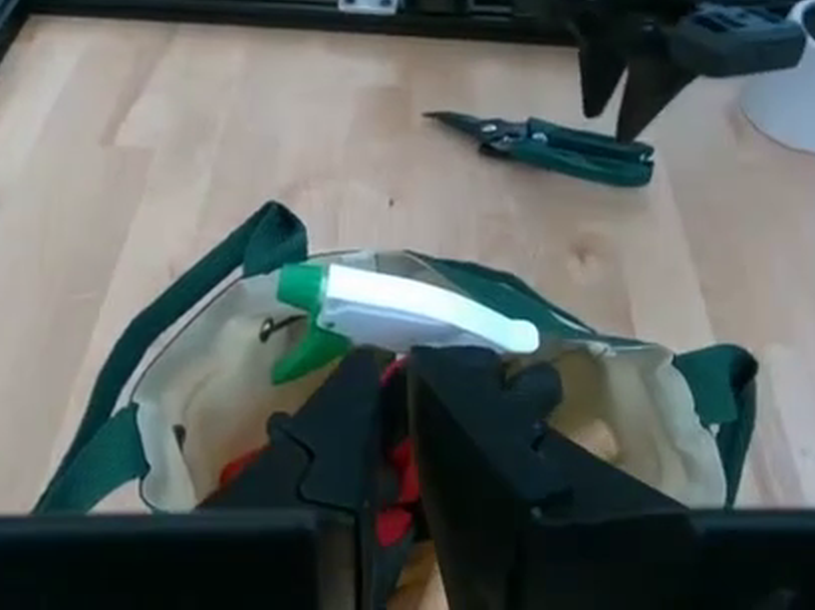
Query: Sliding the bag located at [618, 385] straight sideways out of the frame, which way is the shorter trip, right or left?
[A] right [B] left
Result: [A]
Query: Viewed in portrait after a clockwise quarter-turn, does the bag located at [618, 385] lie toward the top or bottom?
[A] top [B] bottom
Result: [B]
